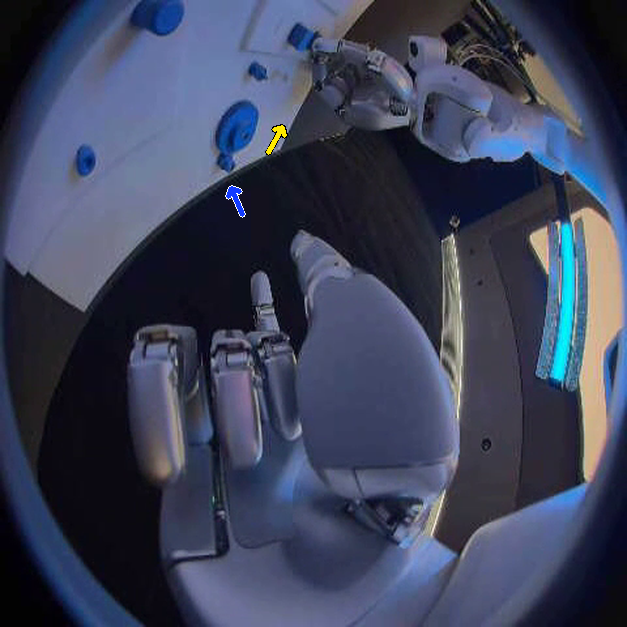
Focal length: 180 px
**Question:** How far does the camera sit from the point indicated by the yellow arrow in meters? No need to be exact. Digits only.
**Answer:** 0.23

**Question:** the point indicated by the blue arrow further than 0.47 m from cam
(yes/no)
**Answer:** No.

